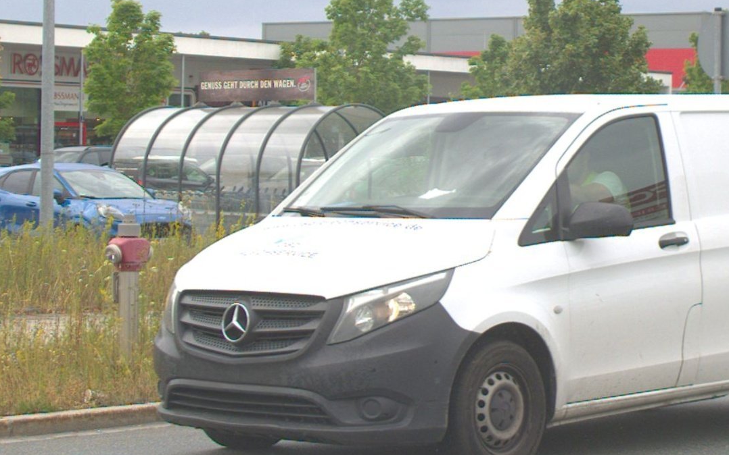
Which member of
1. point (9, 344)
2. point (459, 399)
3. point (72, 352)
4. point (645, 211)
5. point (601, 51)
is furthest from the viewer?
point (601, 51)

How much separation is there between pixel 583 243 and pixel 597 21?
79.0 feet

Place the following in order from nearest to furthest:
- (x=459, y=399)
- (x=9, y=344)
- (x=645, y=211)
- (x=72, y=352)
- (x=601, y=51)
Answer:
(x=459, y=399) → (x=645, y=211) → (x=9, y=344) → (x=72, y=352) → (x=601, y=51)

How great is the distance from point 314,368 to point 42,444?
1.74 m

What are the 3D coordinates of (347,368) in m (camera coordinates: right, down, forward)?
(-0.08, 0.68, 11.24)

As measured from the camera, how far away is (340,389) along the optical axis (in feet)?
36.6

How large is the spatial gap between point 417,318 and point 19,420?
2682 millimetres

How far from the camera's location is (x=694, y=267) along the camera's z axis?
11.8 m

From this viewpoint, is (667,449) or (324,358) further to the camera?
(667,449)

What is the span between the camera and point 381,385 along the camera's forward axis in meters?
11.0

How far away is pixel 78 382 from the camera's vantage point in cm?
1369

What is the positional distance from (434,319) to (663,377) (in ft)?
4.51

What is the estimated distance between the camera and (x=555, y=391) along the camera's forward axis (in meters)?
11.0

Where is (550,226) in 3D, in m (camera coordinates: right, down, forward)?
(0.91, 0.00, 11.40)

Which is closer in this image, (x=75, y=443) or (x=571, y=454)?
(x=571, y=454)

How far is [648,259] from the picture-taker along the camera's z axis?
11.6 m

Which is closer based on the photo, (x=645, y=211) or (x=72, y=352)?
(x=645, y=211)

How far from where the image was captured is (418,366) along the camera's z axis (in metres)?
10.9

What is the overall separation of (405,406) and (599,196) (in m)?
1.50

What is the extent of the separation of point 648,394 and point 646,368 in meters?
0.15

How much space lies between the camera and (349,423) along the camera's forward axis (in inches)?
438

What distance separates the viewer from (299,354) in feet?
37.1

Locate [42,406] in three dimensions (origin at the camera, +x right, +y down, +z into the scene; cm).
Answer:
(-178, 98, 1290)
